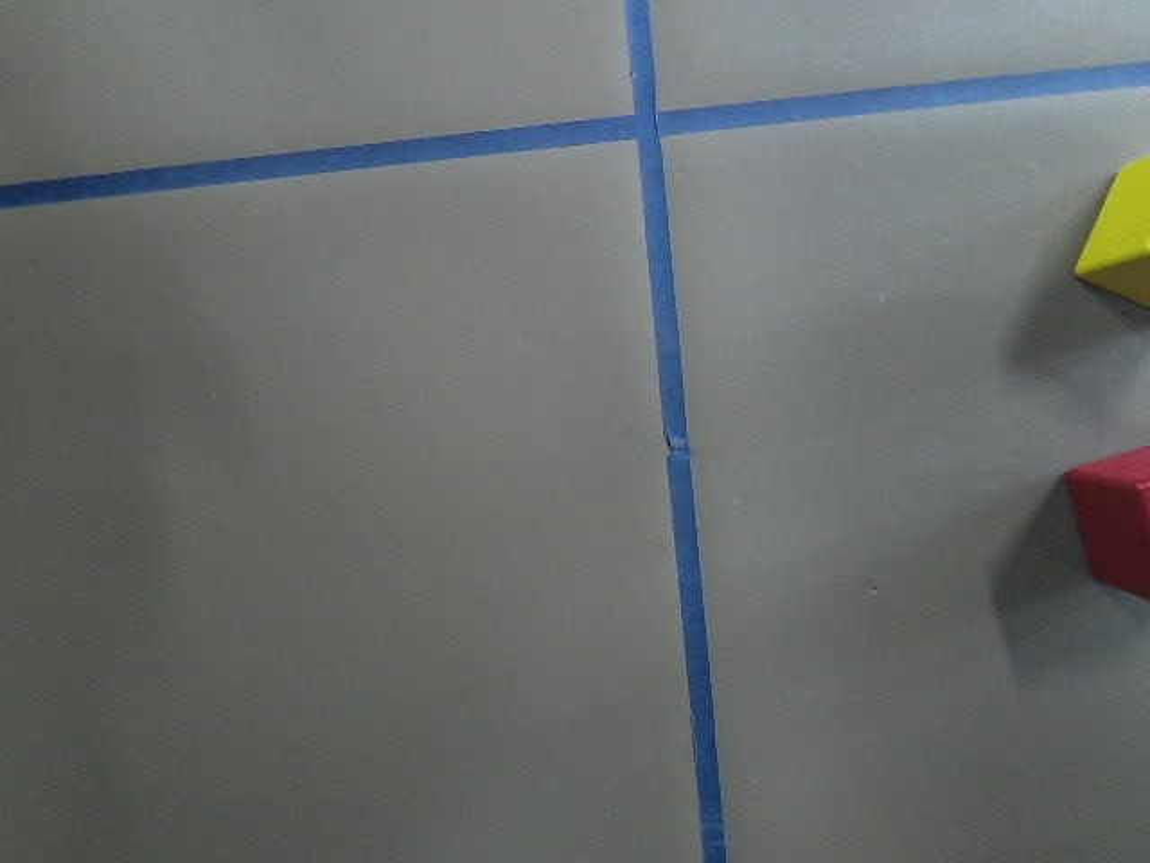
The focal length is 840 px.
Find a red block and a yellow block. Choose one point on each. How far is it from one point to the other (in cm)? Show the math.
Red block: at (1111, 486), depth ≈ 31.6 cm
Yellow block: at (1116, 256), depth ≈ 31.5 cm
Difference in the image plane ≈ 8.7 cm
Depth difference = 31.6 − 31.5 = 0.1 cm
Distance = √(difference in the image plane² + depth difference²) = √(8.7² + 0.1²) = 8.7 cm
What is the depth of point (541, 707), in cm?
35.9
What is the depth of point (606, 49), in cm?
34.5
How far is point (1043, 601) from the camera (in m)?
0.35
